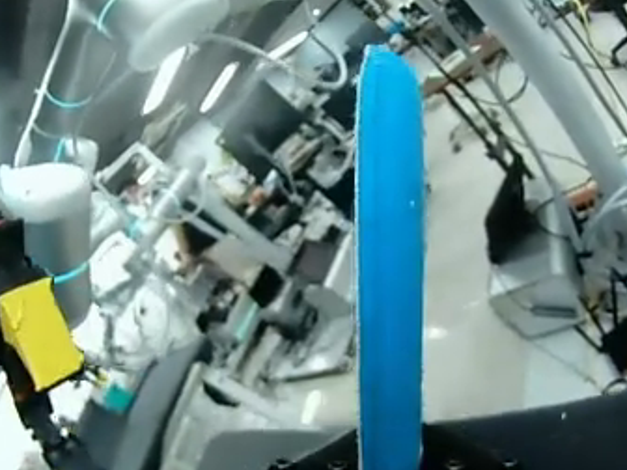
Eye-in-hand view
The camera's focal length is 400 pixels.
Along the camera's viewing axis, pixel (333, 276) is 76.3 in out.
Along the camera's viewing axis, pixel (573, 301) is 30.7 in out.
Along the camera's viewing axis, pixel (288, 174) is 87.1 in out.
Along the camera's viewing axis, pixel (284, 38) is 210.1 in out.
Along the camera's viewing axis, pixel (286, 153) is 88.1 in out.
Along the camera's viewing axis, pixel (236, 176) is 175.8 in out.
